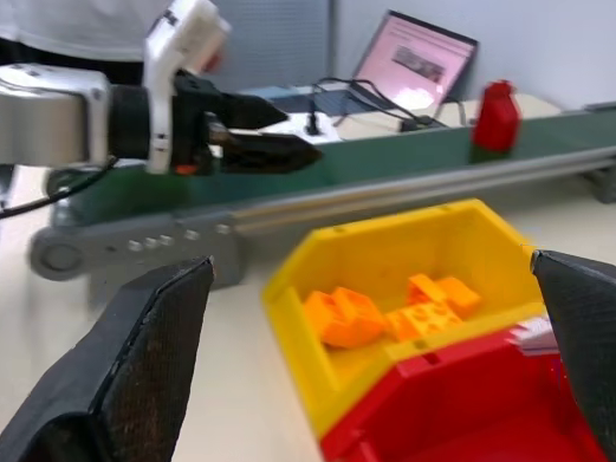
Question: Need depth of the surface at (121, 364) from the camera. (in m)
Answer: 0.063 m.

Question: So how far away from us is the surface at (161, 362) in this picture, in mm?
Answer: 74 mm.

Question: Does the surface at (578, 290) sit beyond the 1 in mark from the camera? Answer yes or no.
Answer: Yes.

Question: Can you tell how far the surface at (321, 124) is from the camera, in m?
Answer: 0.608 m.

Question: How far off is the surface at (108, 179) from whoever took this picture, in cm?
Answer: 36.8 cm.

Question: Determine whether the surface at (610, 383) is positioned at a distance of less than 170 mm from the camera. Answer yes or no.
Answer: Yes.

